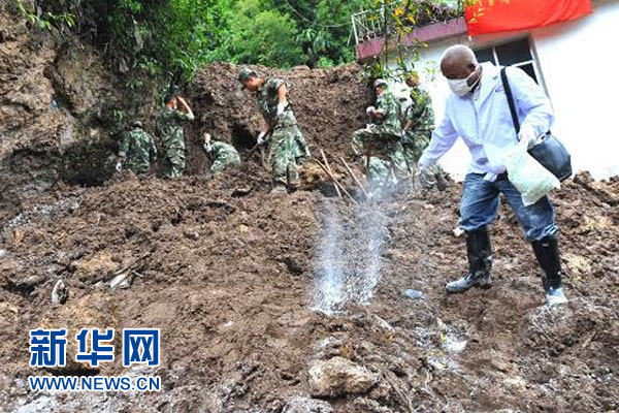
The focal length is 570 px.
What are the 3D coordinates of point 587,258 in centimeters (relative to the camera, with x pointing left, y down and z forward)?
(-222, 42, 455)

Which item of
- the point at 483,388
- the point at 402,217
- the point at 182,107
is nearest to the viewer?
the point at 483,388

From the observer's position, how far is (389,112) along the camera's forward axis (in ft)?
26.8

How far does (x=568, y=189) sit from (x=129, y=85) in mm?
5939

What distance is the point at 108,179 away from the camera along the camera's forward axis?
761 cm

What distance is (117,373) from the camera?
10.6 ft

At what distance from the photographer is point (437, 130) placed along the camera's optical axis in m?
3.88

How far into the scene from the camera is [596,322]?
332 centimetres

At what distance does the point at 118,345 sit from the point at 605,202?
17.3ft

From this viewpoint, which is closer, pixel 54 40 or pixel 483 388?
pixel 483 388

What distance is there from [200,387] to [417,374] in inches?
44.5

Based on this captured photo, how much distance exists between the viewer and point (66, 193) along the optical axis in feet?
21.4

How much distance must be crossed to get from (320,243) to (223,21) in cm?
1347

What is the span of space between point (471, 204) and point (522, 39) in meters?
7.23

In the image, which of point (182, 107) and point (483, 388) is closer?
point (483, 388)

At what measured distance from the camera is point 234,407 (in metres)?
2.76

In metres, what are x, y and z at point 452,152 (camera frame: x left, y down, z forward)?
(-2.44, -0.92, 9.72)

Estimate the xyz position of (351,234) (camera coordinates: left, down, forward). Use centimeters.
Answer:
(-40, 27, 548)

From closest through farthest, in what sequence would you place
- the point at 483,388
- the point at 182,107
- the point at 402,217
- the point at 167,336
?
the point at 483,388 < the point at 167,336 < the point at 402,217 < the point at 182,107

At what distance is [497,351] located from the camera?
3.30 m

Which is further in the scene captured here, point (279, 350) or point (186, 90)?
point (186, 90)

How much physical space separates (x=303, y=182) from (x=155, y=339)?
4.22 m

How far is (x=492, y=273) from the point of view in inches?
170
